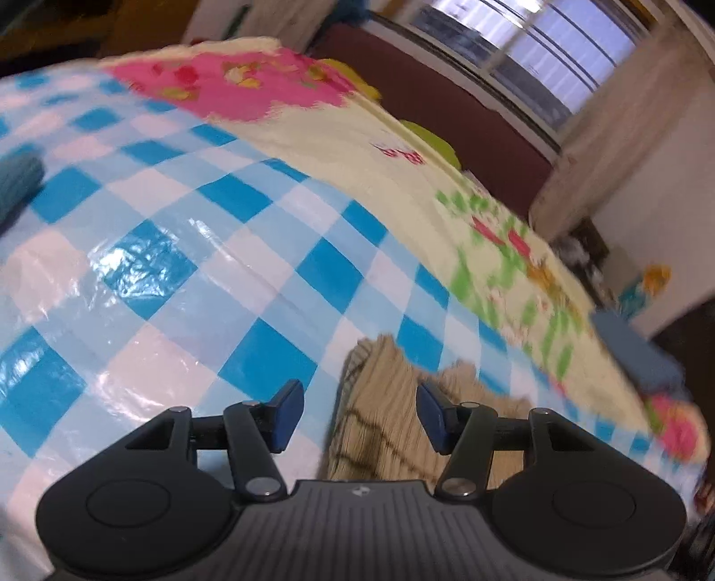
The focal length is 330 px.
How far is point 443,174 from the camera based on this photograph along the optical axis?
83.3 centimetres

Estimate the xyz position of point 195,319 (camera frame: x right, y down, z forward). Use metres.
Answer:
(-0.106, 0.007, 0.197)

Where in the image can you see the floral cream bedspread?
(447, 196)

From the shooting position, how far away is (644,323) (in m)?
1.33

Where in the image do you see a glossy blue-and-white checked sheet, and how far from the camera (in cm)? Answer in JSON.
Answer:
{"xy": [178, 250], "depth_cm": 21.0}

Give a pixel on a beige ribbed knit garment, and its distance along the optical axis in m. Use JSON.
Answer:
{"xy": [384, 424], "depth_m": 0.218}

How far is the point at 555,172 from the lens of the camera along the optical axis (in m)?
1.60

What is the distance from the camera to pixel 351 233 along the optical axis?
0.34 m

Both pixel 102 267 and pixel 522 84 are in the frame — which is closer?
pixel 102 267

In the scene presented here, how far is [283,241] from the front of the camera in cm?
27.6

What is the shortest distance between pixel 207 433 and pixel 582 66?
8.925ft

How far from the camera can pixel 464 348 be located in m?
0.37

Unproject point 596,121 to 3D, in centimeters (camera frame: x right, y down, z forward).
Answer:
(136.2, -107.9, 133.1)

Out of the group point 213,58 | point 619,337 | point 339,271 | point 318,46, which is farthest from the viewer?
point 318,46

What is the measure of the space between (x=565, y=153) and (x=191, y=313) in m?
2.08

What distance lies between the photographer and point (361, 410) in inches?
8.40

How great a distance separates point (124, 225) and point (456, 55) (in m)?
2.18

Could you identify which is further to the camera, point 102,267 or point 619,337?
point 619,337

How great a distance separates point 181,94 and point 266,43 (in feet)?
2.01

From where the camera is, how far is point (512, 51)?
151.0cm
